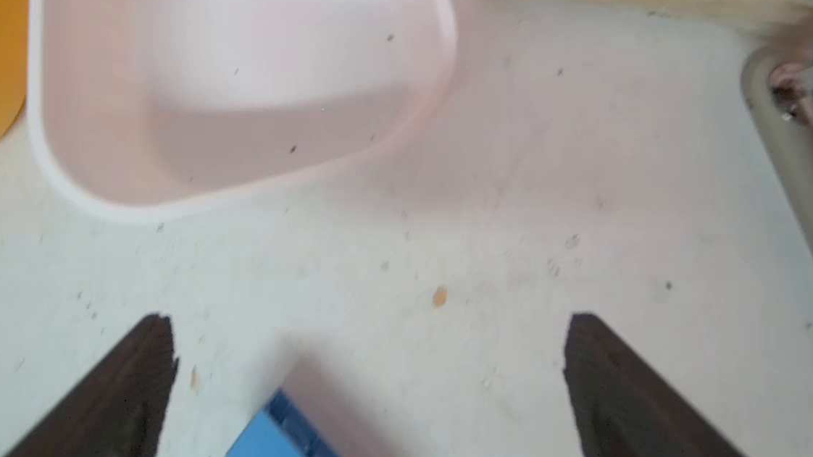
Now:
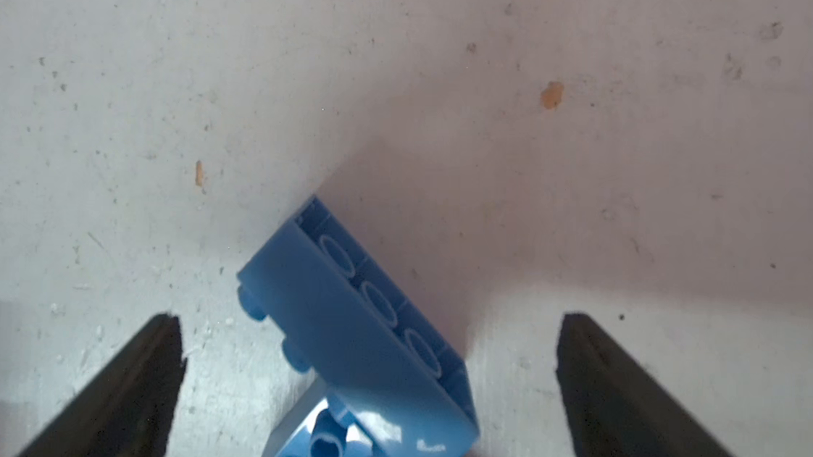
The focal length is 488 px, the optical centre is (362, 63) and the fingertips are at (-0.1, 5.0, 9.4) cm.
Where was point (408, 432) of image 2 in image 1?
out of view
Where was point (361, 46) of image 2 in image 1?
[310, 269]
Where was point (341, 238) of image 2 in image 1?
[299, 420]
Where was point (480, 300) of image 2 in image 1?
out of view
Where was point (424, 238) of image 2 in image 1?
[360, 416]
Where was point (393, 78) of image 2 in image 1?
[332, 291]
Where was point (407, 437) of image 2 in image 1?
out of view
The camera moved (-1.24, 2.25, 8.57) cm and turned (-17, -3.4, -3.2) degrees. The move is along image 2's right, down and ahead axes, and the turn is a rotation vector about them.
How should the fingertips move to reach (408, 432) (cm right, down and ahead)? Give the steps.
In image 1: out of view, so can't triangulate
Estimated depth ≈ 11.6 cm
Right of the camera ≈ 1.1 cm
Down from the camera ≈ 8.2 cm
Offset = (right, down, depth) − fingertips = (1.1, 8.2, 11.6) − (-0.1, 5.0, 9.4) = (1.2, 3.2, 2.2) cm
Between the fingers? no
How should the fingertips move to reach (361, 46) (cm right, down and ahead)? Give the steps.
In image 1: (310, 269)
Lens distortion: small, but non-square pixels can throw off triangulation
Estimated depth ≈ 15.0 cm
Right of the camera = (x − centre x) × depth / focal length = (361 − 362) × 15.0 / 488 = 0.0 cm
Down from the camera = (y − centre y) × depth / focal length = (46 − 63) × 15.0 / 488 = -0.5 cm
Offset = (right, down, depth) − fingertips = (0.0, -0.5, 15.0) − (-0.1, 5.0, 9.4) = (0.1, -5.5, 5.6) cm
Between the fingers? no
